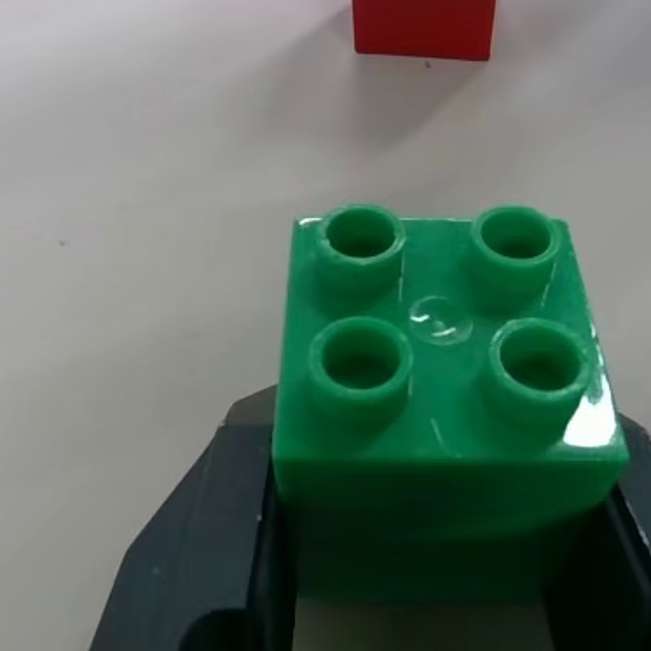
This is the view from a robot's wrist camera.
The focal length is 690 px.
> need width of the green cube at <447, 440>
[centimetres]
roughly 3.3 centimetres
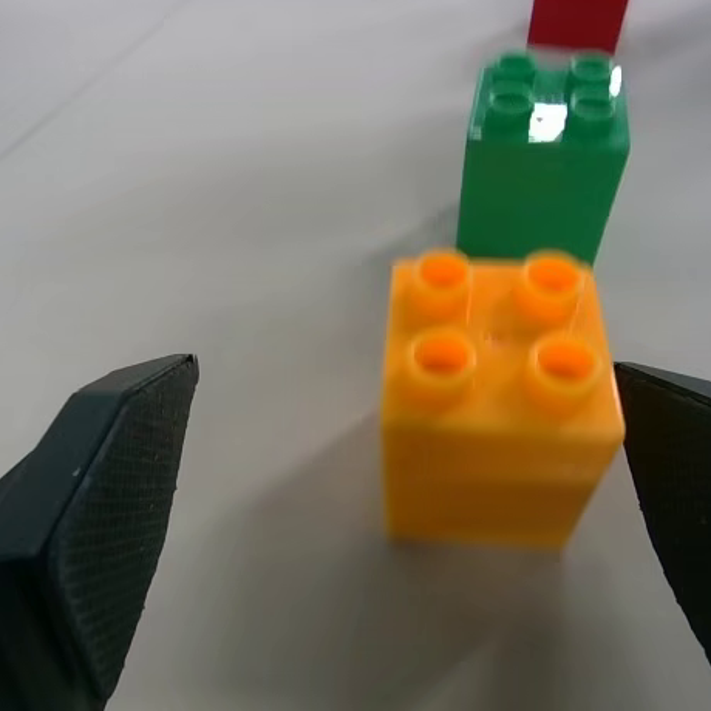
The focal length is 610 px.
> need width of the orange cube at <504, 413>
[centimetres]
roughly 3.0 centimetres
